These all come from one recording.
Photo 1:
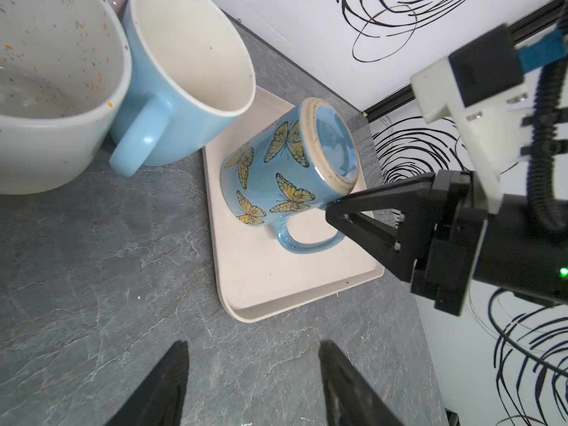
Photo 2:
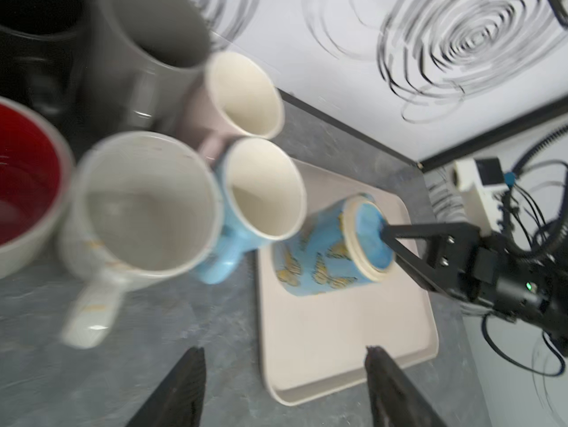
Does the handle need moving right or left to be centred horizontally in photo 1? right
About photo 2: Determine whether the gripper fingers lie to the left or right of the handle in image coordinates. right
